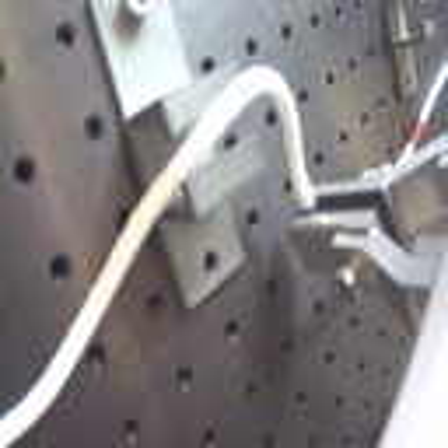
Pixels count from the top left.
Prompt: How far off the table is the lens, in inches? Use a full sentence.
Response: The camera is 4.4 inches above the table.

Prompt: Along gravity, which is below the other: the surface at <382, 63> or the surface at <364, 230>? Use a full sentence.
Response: The one that's lower is the surface at <382, 63>.

